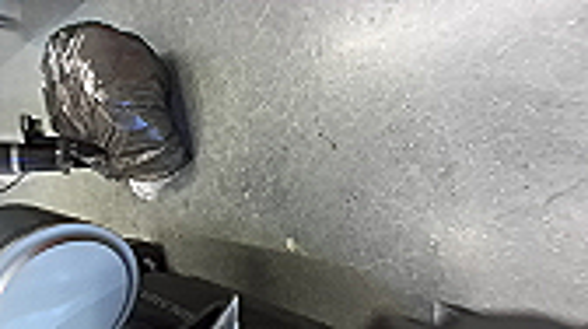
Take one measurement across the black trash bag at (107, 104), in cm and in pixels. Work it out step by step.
Physical span ≈ 22.4 cm
Edge pixels: (53, 118), (165, 90)
Span in pixels = √((165 − 53)² + (118 − 90)²) = 115 px
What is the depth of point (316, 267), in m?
0.473
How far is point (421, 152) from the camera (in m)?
0.374
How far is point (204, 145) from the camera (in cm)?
59.4
